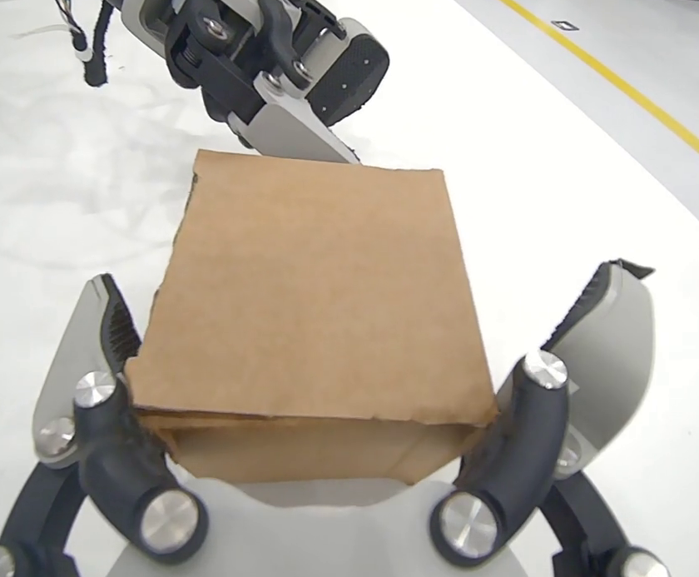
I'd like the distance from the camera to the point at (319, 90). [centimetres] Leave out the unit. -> 21.6
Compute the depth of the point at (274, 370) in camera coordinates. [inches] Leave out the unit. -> 3.3
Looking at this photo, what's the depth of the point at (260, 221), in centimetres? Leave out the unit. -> 10.6
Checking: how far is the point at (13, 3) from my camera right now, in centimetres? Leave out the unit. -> 34.3
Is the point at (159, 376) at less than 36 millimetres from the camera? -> no
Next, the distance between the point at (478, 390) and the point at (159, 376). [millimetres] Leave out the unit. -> 67
